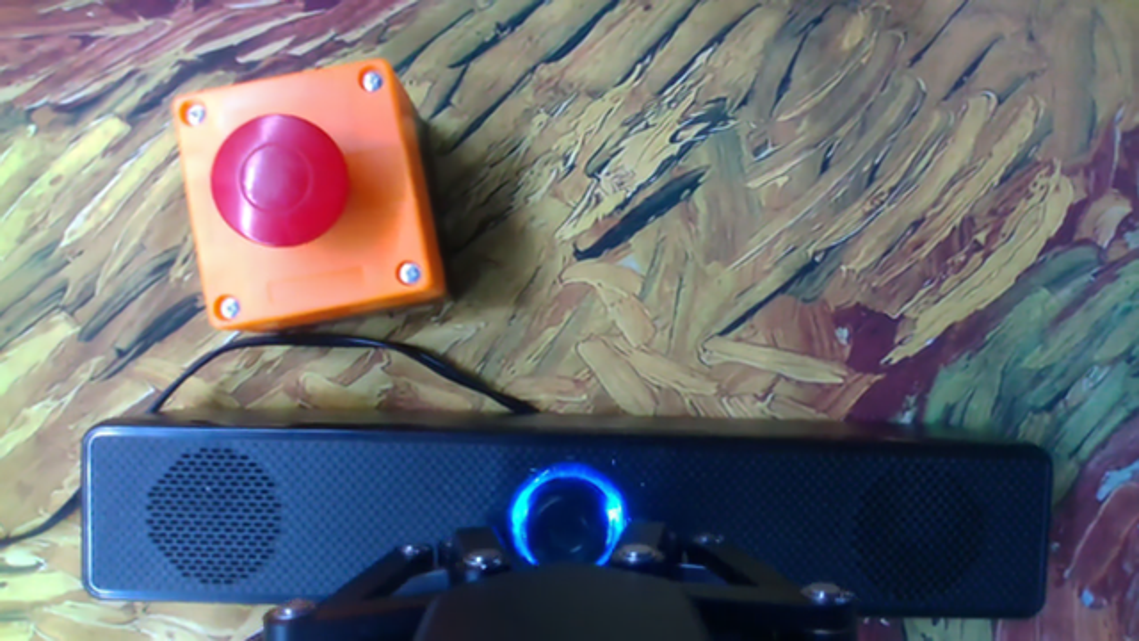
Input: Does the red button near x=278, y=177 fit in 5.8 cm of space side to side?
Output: Yes.
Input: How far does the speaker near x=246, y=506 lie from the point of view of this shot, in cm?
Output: About 26.5 cm.
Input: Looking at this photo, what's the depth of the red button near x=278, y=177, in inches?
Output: Roughly 9.3 in from the viewpoint.
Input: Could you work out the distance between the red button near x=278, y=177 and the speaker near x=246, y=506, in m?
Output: I'd say 0.110 m.
